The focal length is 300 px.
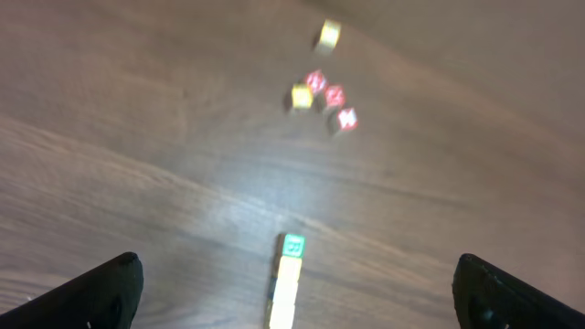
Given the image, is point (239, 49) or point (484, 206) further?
point (484, 206)

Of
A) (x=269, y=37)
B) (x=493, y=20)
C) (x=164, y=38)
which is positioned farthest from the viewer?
(x=493, y=20)

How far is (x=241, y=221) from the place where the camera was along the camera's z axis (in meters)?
0.430

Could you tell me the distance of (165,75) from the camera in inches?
17.27

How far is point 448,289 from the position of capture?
91mm

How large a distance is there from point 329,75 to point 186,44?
0.788ft

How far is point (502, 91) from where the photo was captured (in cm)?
64.3

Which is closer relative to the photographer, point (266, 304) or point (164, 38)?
point (266, 304)

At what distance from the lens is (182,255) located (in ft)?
1.308

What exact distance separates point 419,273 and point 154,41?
0.562 metres

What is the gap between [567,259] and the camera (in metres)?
0.603

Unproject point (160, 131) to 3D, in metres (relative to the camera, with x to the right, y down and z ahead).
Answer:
(-0.190, -0.048, 0.421)

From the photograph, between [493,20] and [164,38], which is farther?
[493,20]

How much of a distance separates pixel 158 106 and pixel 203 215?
0.170 metres

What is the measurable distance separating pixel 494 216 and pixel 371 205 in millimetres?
269

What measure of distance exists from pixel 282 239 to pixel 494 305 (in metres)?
0.382

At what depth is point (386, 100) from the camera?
0.547m

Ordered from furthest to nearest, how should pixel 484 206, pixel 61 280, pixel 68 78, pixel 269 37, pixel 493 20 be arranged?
pixel 493 20
pixel 484 206
pixel 269 37
pixel 68 78
pixel 61 280

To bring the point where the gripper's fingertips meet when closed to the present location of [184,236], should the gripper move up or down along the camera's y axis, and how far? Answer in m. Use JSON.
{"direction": "down", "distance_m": 0.063}

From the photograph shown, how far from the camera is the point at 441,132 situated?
1.871 ft

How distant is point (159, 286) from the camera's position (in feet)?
1.259

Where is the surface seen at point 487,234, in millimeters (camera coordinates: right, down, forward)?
(366, 131, 556)

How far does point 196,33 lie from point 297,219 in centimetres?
33.2

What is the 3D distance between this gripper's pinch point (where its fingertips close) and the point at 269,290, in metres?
0.359

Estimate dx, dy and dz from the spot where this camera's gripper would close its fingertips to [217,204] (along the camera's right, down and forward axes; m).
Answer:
(-0.109, 0.022, 0.329)

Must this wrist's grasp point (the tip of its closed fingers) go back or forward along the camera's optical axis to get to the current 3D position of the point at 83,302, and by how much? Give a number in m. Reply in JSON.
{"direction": "back", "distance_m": 0.028}

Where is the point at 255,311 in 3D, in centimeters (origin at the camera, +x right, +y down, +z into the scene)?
(-5.3, 20.4, 41.2)
